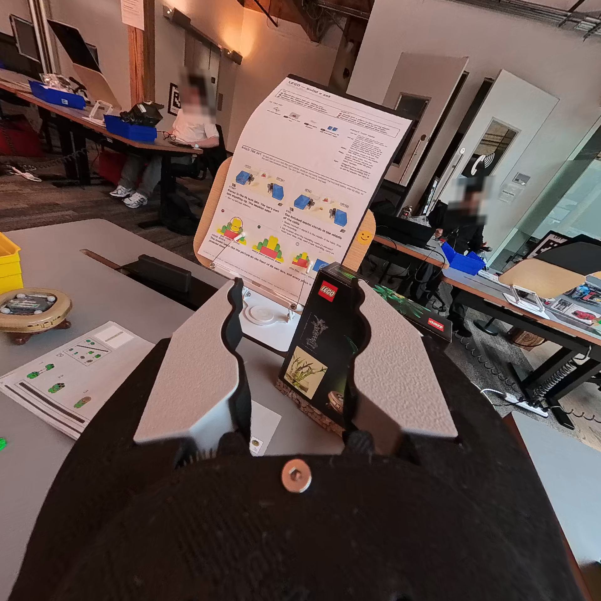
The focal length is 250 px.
What depth would a depth sensor at the camera report for the surface at (102, 212) in m?
That's 2.34 metres.
Camera-to-surface at (153, 265) range in m?
The camera is 0.61 metres from the surface at (153, 265).
Could you estimate how far the surface at (484, 304) is from the camera in m?
1.56 metres, roughly.
Which is the far one, the surface at (29, 112) or the surface at (36, 280)?
The surface at (29, 112) is further away.
Let me know the depth of the surface at (40, 219). Report lengths in m.
About 1.95 metres.
what depth is the surface at (368, 25) at
Report lengths in m.
I'd estimate 3.38 metres.
Estimate, in the real 3D scene, the distance from the surface at (102, 212) to the surface at (153, 265). Report lengths in m.
Looks like 2.40 metres.
